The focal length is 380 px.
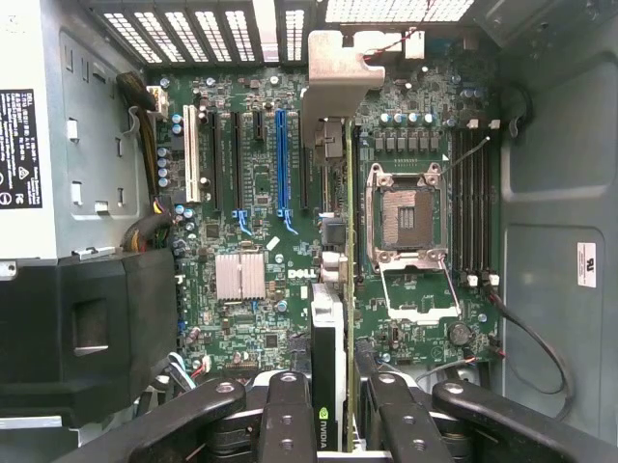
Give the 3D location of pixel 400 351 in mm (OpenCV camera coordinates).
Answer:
(89, 112, 367)

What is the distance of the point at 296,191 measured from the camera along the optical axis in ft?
1.16

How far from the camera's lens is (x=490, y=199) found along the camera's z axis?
36.0cm

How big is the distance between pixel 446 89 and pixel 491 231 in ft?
0.47

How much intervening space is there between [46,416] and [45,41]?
21.5cm

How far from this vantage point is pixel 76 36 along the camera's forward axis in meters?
0.24

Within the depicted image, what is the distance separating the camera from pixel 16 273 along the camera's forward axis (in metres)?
0.21

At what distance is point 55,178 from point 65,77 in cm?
6.4

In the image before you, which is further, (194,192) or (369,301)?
(369,301)

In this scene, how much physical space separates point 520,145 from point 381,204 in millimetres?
132

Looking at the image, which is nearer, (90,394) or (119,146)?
(90,394)

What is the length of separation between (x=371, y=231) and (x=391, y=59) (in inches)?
6.17

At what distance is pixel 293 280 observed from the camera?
0.36 meters

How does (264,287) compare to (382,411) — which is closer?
(382,411)

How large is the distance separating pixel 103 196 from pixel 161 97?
112 mm

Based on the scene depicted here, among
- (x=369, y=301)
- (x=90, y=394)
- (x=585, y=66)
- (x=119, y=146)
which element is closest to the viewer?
(x=90, y=394)

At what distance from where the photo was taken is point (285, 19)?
266 millimetres

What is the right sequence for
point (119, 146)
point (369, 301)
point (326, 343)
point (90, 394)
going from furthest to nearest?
point (369, 301)
point (119, 146)
point (90, 394)
point (326, 343)

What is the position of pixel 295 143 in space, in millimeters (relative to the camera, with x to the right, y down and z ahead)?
(-11, -86, 351)

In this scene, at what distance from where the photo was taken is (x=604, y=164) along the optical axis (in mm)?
241

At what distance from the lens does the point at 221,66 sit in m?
0.34

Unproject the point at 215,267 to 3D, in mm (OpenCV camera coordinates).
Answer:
(-86, 29, 355)

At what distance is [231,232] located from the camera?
355 mm
